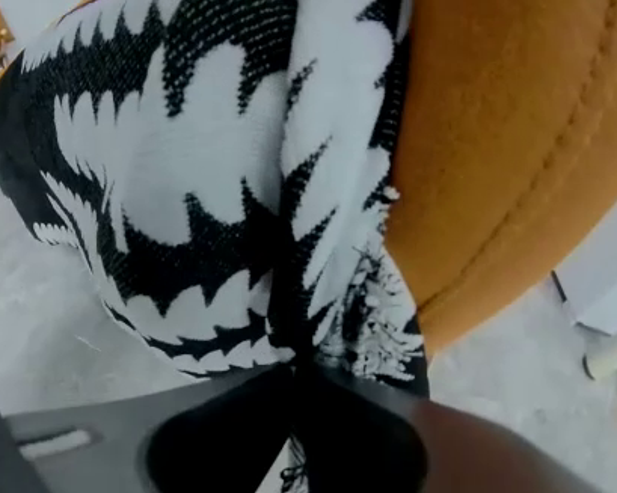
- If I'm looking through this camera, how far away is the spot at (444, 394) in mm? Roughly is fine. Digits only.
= 304
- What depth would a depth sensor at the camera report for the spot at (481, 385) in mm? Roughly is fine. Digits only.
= 310
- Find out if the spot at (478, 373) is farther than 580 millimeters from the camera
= No
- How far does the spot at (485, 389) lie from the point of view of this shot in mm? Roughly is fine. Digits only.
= 305
